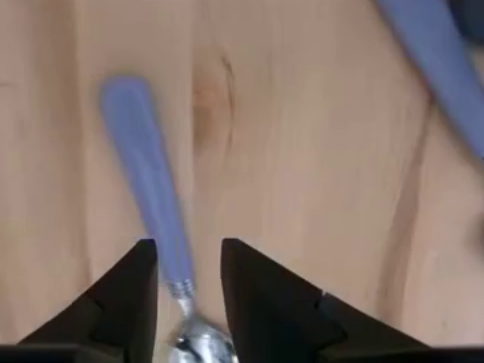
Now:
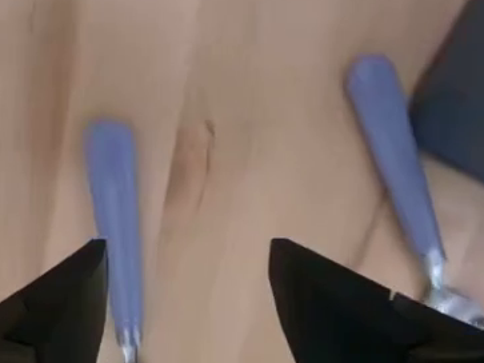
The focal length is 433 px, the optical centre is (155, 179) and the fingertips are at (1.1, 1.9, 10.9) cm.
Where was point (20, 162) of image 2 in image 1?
[44, 136]
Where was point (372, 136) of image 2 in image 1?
[407, 36]
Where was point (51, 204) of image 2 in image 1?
[83, 174]
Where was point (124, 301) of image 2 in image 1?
[173, 259]
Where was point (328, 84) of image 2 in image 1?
out of view
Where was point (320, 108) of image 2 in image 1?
[344, 18]
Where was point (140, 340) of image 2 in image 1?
[195, 291]
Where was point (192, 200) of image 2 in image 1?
[222, 144]
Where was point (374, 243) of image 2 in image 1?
[429, 150]
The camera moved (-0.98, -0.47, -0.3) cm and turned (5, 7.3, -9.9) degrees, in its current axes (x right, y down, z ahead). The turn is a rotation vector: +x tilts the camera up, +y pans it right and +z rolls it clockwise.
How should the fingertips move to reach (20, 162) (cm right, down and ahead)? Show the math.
In image 1: (44, 136)
Lens distortion: small
Without the rotation = (44, 136) rotated by (-5, -7.3, 9.9) degrees = (-10, 149)
Disparity in x = -10 − 20 = -30 px
Pixels from centre = -10 − 155 = -165 px
Depth = (focal length × move right − pixels from centre × move ahead) ÷ disparity = (433 × (-0.98) − (-165) × (-0.3)) ÷ (-30) = (-424.34 − 49.5) ÷ (-30) = -473.84 ÷ (-30) = 15.8 cm
Right of the camera = (x − centre x) × depth ÷ focal length = (20 − 155) × 15.8 ÷ 433 = -4.9 cm
Down from the camera = (y − centre y) × depth ÷ focal length = (162 − 179) × 15.8 ÷ 433 = -0.6 cm
From the fingertips = (right, down, depth) − fingertips = (-4.9, -0.6, 15.8) − (1.1, 1.9, 10.9) = (-6.0, -2.5, 4.9) cm
Between the fingers? no
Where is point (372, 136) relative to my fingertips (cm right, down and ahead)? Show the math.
In image 1: (407, 36)
Lens distortion: small
Without the rotation = (407, 36) rotated by (-5, -7.3, 9.9) degrees = (350, 121)
Disparity in x = 350 − 372 = -22 px
Pixels from centre = 350 − 155 = 195 px
Depth = (focal length × move right − pixels from centre × move ahead) ÷ disparity = (433 × (-0.98) − 195 × (-0.3)) ÷ (-22) = (-424.34 − (-58.5)) ÷ (-22) = -365.84 ÷ (-22) = 16.6 cm
Right of the camera = (x − centre x) × depth ÷ focal length = (372 − 155) × 16.6 ÷ 433 = 8.3 cm
Down from the camera = (y − centre y) × depth ÷ focal length = (136 − 179) × 16.6 ÷ 433 = -1.6 cm
From the fingertips = (right, down, depth) − fingertips = (8.3, -1.6, 16.6) − (1.1, 1.9, 10.9) = (7.2, -3.5, 5.7) cm
Between the fingers? no
